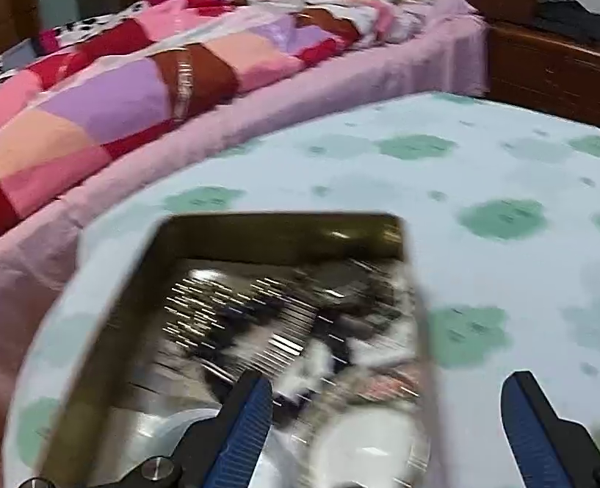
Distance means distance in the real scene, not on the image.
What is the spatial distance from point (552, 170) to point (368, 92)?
33.84 inches

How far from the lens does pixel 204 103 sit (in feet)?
3.001

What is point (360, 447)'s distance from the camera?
0.597ft

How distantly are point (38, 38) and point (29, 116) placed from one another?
4.179 ft

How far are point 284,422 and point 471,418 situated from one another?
8.7 cm

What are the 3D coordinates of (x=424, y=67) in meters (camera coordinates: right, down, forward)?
(0.358, -0.534, 1.251)

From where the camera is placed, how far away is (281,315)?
0.817ft

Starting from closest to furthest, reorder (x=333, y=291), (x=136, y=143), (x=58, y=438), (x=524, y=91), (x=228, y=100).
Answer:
(x=58, y=438) < (x=333, y=291) < (x=136, y=143) < (x=228, y=100) < (x=524, y=91)

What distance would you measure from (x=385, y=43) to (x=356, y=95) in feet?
0.932

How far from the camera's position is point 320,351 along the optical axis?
0.229m

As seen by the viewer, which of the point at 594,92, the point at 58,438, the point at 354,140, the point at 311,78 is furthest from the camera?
the point at 594,92

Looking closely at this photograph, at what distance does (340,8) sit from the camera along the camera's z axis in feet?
4.095

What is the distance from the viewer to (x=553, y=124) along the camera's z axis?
0.393 metres

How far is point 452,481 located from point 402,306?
10.2cm

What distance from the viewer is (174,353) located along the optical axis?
0.777 feet

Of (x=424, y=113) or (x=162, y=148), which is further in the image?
(x=162, y=148)

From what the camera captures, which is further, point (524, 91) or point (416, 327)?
point (524, 91)

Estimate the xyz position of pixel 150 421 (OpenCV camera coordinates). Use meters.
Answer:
(-0.076, 0.084, 0.201)

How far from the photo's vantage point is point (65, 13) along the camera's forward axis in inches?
121.63

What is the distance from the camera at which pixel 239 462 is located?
9.1cm

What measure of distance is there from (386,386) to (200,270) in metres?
0.141

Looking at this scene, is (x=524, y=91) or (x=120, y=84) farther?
(x=524, y=91)

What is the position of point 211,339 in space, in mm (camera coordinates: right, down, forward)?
(-47, 49, 232)
